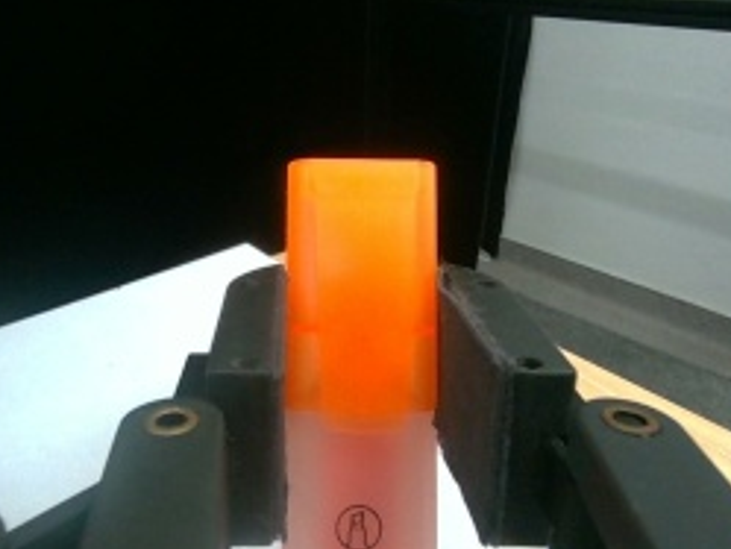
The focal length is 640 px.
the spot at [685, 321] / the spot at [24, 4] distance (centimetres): 153.2
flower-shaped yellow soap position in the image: not in the image
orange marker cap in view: yes
